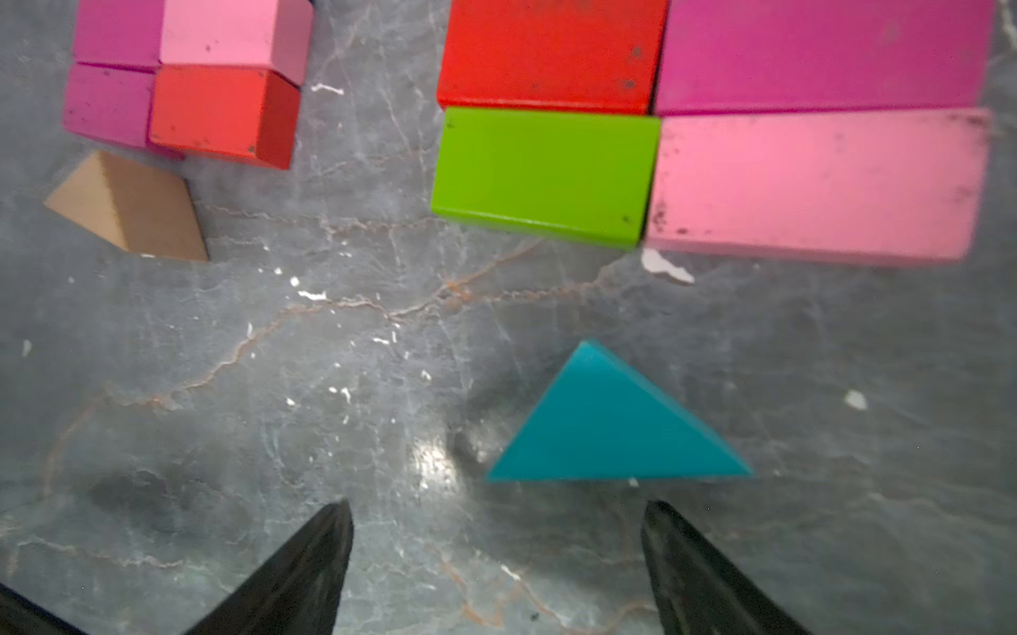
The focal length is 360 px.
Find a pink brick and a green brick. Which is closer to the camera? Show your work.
Pink brick: pixel (859, 188), depth: about 7.6 cm
Green brick: pixel (552, 175), depth: about 9.6 cm
Depths: 7.6 < 9.6
Answer: pink brick
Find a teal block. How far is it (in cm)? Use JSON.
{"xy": [605, 426], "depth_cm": 7.9}
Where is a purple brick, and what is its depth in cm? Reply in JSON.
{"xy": [107, 100], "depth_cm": 15.3}
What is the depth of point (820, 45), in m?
0.078
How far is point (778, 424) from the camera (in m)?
0.093
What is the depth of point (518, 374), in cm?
11.4
